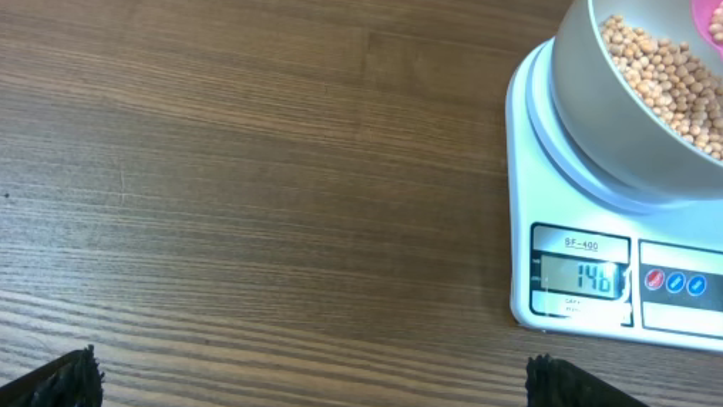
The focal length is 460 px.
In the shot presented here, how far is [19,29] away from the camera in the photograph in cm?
28.4

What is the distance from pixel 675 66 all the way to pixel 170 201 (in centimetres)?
34.0

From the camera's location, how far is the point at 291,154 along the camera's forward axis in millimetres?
294

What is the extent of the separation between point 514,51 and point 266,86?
0.641ft

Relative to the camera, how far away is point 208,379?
0.23 metres

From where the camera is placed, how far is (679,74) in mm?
322

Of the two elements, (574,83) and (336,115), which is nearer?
(574,83)

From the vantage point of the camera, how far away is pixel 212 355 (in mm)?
239

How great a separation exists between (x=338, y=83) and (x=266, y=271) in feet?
0.46

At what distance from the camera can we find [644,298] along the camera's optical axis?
290mm

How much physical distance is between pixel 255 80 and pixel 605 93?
207 mm

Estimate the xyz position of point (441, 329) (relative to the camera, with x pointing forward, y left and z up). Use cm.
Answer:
(27.3, -4.7, -7.4)

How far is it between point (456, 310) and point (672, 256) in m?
0.14

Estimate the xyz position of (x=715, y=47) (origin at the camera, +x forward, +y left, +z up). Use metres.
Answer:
(0.329, -0.236, 0.104)

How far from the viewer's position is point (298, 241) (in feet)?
0.90

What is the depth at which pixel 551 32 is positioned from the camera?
0.39 metres

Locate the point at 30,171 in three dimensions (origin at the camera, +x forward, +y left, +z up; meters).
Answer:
(0.253, 0.192, 0.019)

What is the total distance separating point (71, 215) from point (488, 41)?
316mm

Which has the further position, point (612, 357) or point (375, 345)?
point (612, 357)

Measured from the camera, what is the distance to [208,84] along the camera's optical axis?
0.30 m

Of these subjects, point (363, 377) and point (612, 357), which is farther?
point (612, 357)
